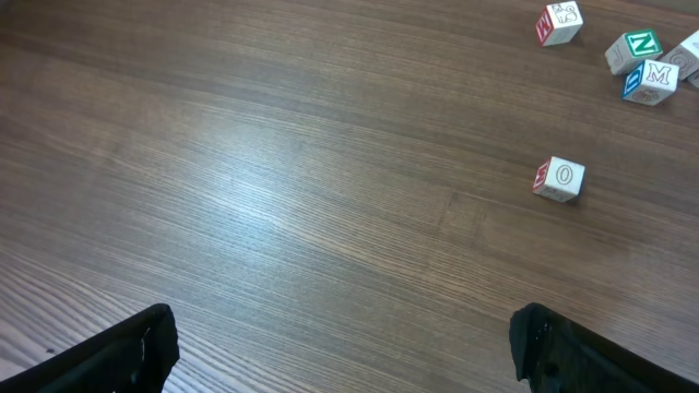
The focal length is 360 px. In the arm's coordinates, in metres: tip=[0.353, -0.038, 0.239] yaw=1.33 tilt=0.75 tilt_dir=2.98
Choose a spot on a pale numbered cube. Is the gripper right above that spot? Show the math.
Pale numbered cube: at (651, 80)
Going straight down, the gripper lands at: (368, 310)
Gap right in the image ≈ 0.286 m
Gap up in the image ≈ 0.223 m
Image right, in the arm's axes = (cos(yaw), sin(yaw)) = (cos(1.33), sin(1.33)) = (0.238, 0.971)
Image up, in the arm's axes = (-sin(yaw), cos(yaw)) = (-0.971, 0.238)
Move = gap right × image right + gap up × image up = 0.286 × (0.238, 0.971) + 0.223 × (-0.971, 0.238) = (-0.148, 0.331) m
New position = tip + move = (0.353, -0.038) + (-0.148, 0.331) = (0.205, 0.293) m
Length of the move = √((-0.148)² + 0.331²) = 0.363 m
Lined up (within 0.02 m)? 0.363 ≥ 0.02, so no
